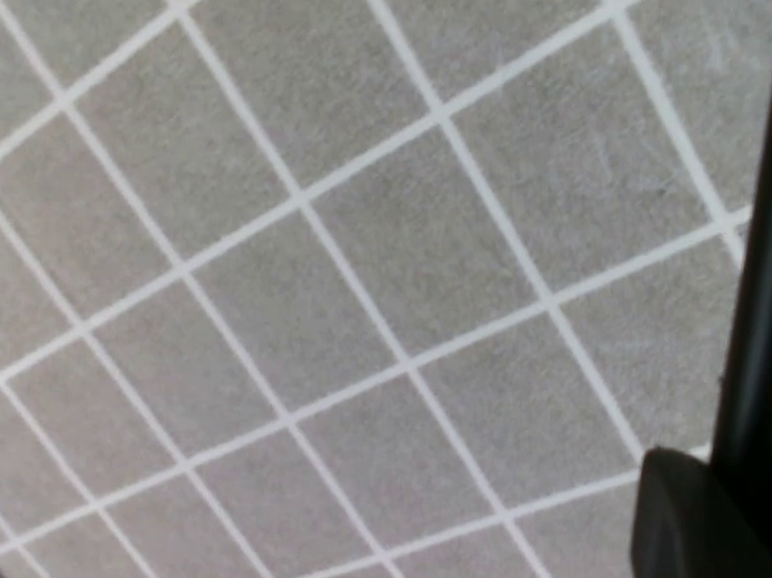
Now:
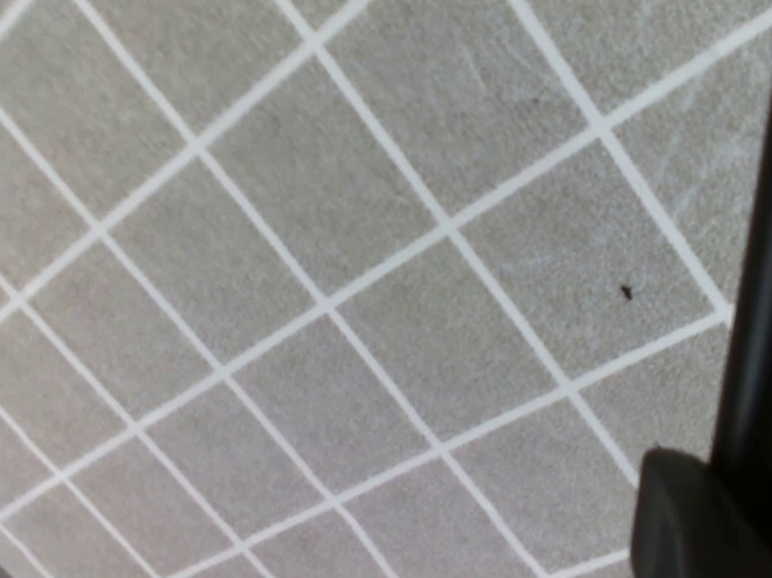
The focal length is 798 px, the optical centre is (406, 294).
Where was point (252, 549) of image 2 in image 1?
out of view
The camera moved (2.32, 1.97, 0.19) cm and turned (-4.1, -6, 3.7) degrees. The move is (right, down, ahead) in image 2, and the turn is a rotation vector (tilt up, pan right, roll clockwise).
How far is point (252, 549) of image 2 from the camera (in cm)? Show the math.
Same point in image 1: out of view, so can't triangulate
Depth by eye ≈ 25.1 cm
